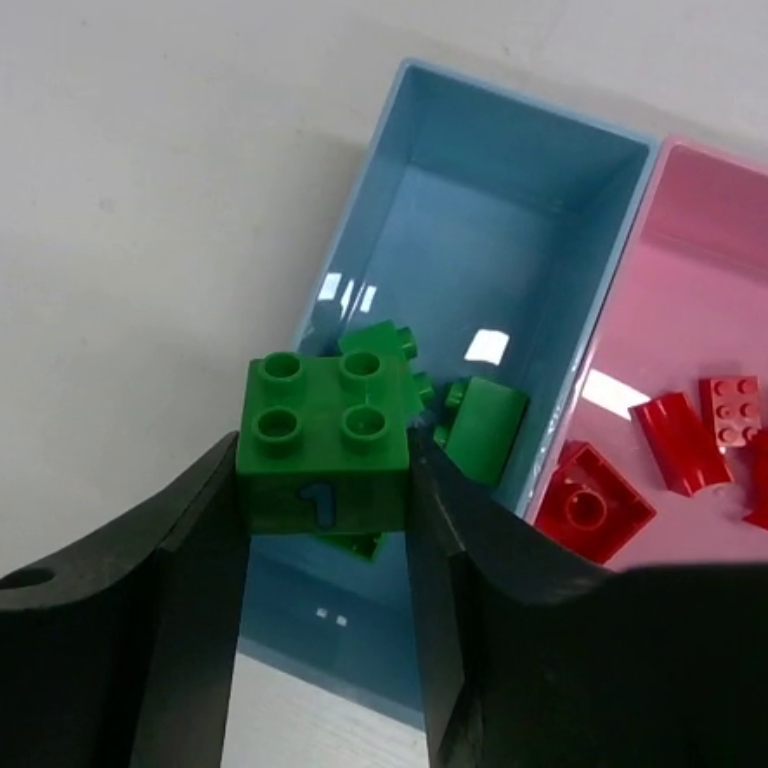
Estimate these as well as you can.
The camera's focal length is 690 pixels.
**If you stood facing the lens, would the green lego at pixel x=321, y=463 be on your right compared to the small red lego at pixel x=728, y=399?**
yes

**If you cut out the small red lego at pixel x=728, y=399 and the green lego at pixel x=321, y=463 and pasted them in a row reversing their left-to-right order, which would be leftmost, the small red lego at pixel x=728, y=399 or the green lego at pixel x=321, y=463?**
the small red lego

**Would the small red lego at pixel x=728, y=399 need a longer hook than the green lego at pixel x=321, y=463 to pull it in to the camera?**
yes

